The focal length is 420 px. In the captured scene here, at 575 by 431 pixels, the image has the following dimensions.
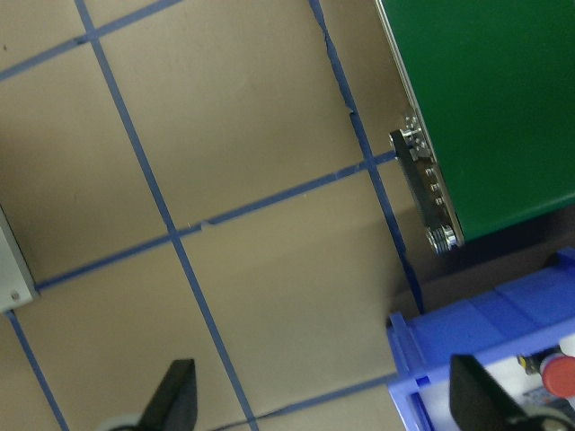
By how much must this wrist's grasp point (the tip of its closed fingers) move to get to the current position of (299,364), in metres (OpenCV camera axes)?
(0.000, 0.118, 0.335)

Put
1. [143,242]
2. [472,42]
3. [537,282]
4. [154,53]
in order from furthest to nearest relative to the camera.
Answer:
[143,242] → [154,53] → [537,282] → [472,42]

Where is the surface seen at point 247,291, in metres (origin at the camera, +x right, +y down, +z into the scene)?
(-0.049, 0.089, 0.489)

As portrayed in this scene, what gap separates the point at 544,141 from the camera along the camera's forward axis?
0.37 metres

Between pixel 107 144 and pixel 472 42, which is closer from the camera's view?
pixel 472 42

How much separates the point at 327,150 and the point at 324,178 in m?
0.03

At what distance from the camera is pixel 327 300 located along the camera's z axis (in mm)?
480

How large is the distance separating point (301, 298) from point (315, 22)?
0.991ft

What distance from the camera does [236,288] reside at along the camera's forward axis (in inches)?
19.27

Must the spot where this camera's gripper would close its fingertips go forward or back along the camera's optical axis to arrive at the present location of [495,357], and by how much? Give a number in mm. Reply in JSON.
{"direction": "forward", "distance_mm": 180}

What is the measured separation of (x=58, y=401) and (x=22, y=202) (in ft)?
0.85

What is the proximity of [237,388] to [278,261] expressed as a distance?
0.17 m

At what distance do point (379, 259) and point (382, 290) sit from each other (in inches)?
1.44

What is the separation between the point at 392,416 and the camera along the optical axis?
19.36 inches

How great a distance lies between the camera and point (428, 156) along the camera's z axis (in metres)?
0.39

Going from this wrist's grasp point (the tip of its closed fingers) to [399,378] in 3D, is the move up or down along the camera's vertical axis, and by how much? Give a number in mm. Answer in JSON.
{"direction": "down", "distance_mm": 79}

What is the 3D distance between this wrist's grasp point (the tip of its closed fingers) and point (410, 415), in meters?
0.24

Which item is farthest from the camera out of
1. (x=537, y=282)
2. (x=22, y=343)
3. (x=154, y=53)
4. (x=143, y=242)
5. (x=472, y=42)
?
(x=22, y=343)

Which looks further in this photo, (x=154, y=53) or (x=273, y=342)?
(x=273, y=342)

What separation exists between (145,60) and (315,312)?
0.34 metres

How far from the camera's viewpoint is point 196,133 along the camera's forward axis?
468mm

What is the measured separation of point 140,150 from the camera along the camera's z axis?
1.568ft

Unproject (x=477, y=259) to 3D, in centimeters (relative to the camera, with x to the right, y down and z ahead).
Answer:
(20.6, 4.8, 45.7)

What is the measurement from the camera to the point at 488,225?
38.1 cm

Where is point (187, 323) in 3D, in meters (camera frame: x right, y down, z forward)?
(-0.123, 0.130, 0.502)

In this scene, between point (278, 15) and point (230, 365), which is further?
point (230, 365)

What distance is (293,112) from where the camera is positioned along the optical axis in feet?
1.49
